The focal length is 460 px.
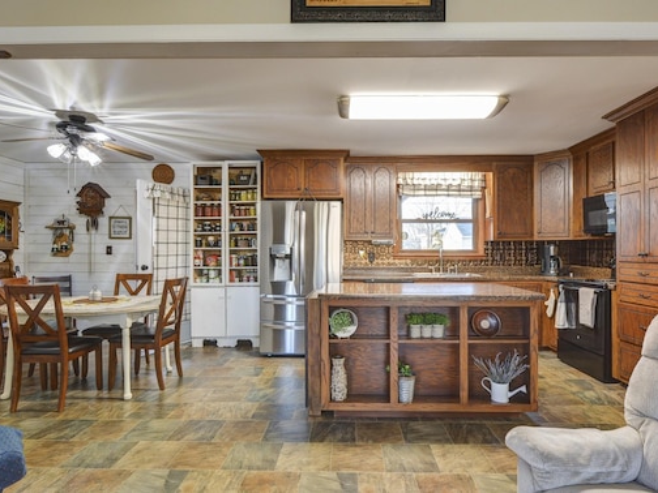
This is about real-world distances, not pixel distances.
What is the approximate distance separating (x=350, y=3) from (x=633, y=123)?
2.82 metres

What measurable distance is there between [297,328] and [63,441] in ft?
8.61

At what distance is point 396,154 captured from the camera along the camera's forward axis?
5.64 meters

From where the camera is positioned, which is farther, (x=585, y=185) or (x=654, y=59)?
(x=585, y=185)

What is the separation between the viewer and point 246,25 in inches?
83.4

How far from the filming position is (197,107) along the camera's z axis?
12.7 feet

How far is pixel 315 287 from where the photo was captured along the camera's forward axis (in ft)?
17.3

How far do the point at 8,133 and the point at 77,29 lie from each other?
3.34 metres

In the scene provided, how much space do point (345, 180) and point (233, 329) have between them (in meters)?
2.32

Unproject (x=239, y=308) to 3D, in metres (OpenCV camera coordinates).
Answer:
(-1.11, 0.78, 5.82)

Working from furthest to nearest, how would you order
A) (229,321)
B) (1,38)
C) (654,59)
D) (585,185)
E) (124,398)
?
(229,321) → (585,185) → (124,398) → (654,59) → (1,38)

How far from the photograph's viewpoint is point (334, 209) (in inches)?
208

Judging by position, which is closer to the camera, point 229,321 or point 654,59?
point 654,59

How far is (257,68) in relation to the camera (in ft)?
9.94

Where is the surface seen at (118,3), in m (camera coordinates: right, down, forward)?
(-0.97, -1.12, 2.18)

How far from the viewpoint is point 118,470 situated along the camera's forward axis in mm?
2594

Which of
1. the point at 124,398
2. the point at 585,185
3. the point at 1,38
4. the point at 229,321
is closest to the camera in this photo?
the point at 1,38

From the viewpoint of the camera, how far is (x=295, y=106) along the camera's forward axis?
3790 millimetres

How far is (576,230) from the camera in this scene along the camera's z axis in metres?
5.02

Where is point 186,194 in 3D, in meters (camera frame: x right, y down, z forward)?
(-1.84, -0.67, 6.09)

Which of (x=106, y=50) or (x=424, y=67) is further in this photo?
(x=424, y=67)

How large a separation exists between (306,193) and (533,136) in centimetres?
256

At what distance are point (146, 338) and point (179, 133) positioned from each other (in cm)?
203
